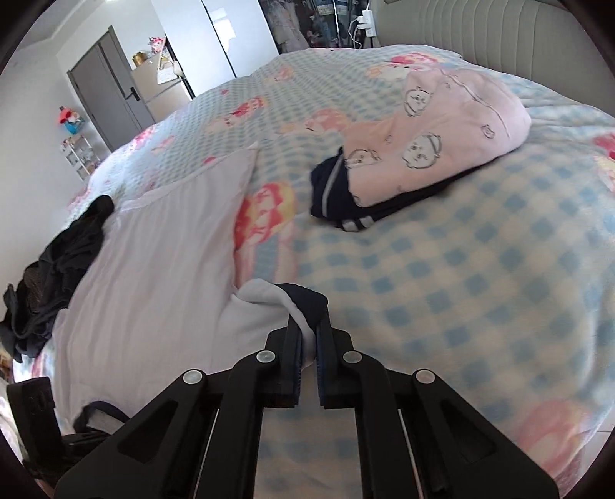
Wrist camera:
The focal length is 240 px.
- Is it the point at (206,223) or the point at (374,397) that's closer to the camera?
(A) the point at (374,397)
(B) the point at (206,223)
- (A) the point at (374,397)
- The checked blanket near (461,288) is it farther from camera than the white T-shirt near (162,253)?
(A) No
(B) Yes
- (A) No
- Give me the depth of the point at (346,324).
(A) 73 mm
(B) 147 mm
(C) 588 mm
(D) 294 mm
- (B) 147 mm
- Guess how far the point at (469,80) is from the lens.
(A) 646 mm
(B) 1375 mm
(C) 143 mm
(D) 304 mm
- (C) 143 mm
